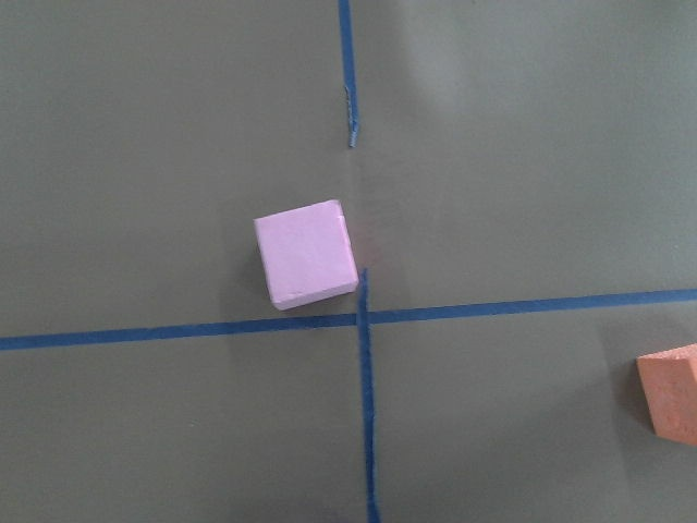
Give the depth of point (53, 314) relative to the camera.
0.395 meters
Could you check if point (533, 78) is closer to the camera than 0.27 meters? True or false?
false
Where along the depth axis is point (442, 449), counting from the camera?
0.388 meters
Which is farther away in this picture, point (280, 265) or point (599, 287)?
point (599, 287)
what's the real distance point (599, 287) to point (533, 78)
0.190 meters
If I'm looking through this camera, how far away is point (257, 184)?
0.418 meters
